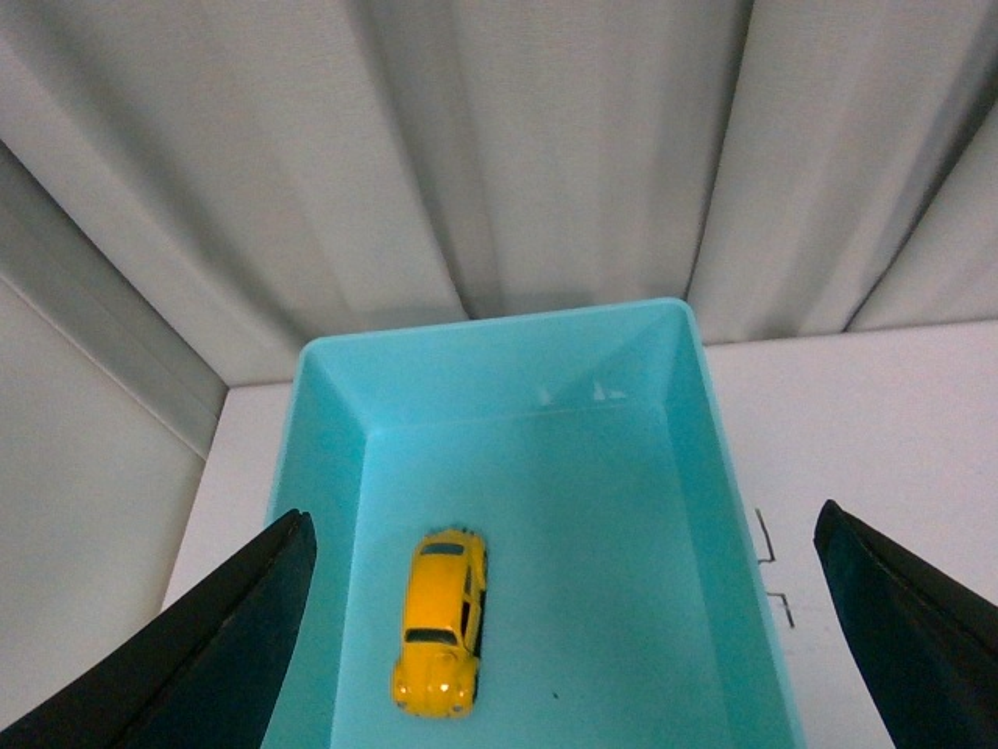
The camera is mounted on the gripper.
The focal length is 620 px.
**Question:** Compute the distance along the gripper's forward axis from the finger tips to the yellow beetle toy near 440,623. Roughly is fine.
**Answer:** 0.15 m

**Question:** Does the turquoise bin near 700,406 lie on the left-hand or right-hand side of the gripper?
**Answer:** Right

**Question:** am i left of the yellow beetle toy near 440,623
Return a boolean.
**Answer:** False

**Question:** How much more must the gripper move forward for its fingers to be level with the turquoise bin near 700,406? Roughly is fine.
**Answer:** 0.21 m

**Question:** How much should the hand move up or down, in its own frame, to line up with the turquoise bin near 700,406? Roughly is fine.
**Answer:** Down 0.11 m

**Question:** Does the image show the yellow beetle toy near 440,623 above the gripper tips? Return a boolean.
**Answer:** False

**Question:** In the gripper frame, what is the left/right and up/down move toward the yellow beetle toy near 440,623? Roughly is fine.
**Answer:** Left 0.04 m; down 0.21 m

